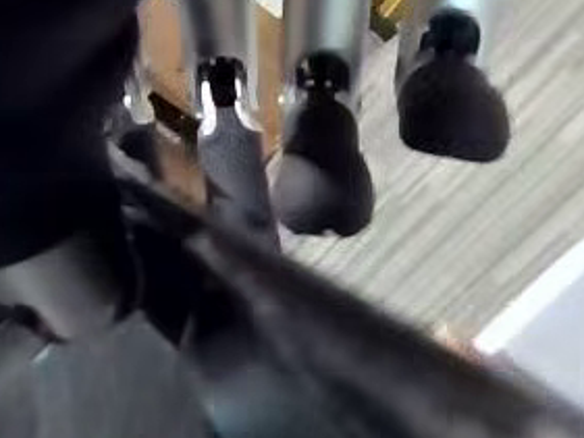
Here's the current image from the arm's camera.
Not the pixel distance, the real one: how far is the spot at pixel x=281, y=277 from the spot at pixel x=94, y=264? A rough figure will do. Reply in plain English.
Just about 3 cm.

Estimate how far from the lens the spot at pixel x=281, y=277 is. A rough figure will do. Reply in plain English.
Roughly 10 cm from the viewpoint.

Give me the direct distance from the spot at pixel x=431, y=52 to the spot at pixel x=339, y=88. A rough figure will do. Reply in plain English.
Roughly 2 cm in a straight line.

